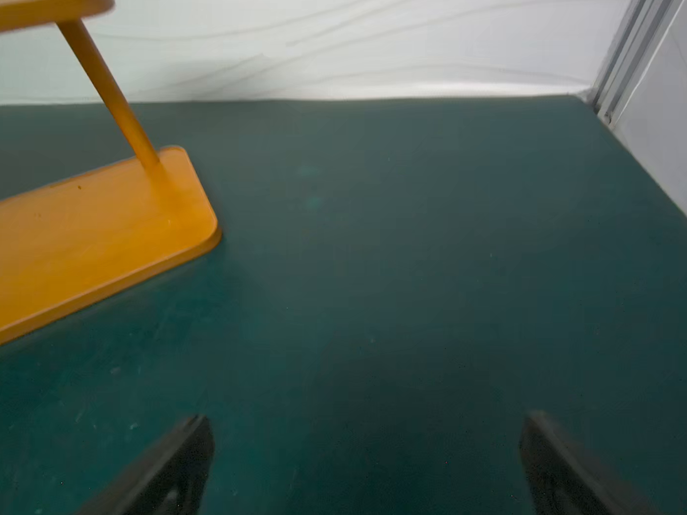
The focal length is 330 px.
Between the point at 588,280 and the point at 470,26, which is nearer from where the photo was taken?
the point at 588,280

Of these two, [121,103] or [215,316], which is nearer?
[215,316]

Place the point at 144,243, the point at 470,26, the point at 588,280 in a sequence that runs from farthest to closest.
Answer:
the point at 470,26 → the point at 144,243 → the point at 588,280

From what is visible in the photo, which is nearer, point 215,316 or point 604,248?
point 215,316

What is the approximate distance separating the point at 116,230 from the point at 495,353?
0.285 m

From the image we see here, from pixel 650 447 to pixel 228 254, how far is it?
275 mm

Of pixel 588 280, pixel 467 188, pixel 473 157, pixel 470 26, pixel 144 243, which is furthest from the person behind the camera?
pixel 470 26

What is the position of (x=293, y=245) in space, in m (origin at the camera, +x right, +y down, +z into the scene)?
(-0.038, -0.009, 0.257)

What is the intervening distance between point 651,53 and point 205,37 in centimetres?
47.5

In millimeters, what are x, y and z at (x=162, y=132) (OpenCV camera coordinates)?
(-203, -132, 375)

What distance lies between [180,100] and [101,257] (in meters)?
0.259

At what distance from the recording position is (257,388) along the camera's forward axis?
190 millimetres

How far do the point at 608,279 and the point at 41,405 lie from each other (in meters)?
0.362

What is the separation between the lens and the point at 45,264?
24.0cm

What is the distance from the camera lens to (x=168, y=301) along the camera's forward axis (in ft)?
0.751

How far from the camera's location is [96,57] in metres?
0.222

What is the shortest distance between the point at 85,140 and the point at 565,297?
478 mm

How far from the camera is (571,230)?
26.1 cm

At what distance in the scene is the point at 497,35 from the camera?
0.359m

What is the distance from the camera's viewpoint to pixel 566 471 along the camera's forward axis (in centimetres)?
7.5

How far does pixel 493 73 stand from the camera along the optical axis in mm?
386

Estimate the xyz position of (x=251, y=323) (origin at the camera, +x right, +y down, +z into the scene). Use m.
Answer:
(-0.059, 0.040, 0.216)

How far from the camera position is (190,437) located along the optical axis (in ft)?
0.289
